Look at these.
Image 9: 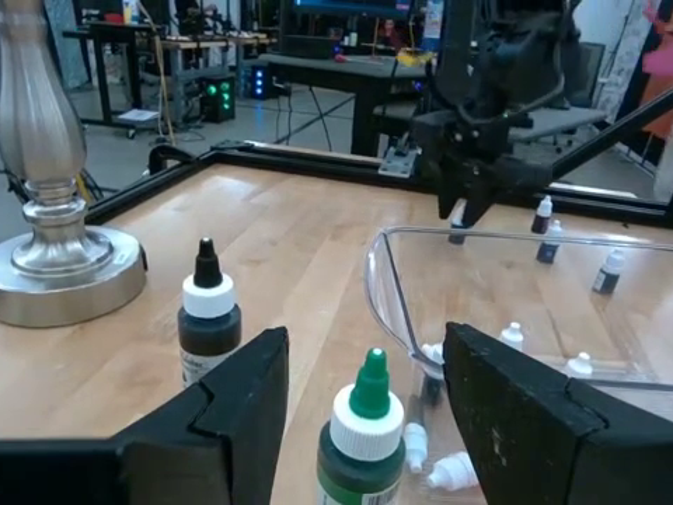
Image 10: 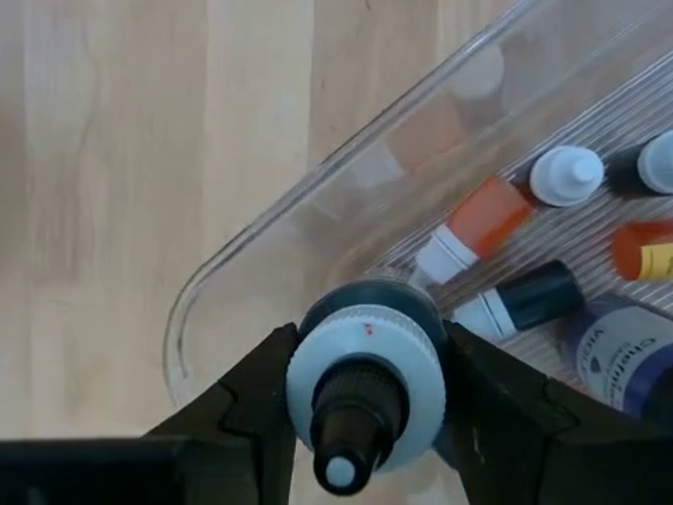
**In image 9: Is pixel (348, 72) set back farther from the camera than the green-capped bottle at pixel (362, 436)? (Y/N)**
Y.

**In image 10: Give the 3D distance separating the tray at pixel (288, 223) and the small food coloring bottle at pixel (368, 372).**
~12.5 centimetres.

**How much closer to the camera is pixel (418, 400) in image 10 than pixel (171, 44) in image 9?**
334.7 centimetres.

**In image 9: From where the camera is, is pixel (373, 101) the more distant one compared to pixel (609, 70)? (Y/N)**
N.

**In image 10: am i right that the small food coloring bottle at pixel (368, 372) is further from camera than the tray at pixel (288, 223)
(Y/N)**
N.

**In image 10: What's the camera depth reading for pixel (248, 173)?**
~19.4 centimetres.

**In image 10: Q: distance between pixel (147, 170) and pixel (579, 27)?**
~18.2 centimetres.

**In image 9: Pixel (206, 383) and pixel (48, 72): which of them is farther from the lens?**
Pixel (48, 72).

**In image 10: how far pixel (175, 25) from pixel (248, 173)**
~7.2 centimetres.

